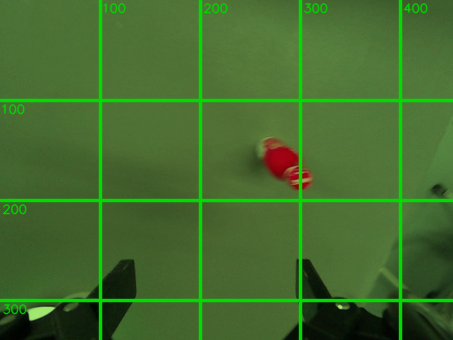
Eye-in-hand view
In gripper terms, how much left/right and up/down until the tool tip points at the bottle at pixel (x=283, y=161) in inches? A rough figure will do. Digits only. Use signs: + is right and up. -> (+3, +1)
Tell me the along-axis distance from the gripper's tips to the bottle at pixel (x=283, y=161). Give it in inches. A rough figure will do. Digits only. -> 10
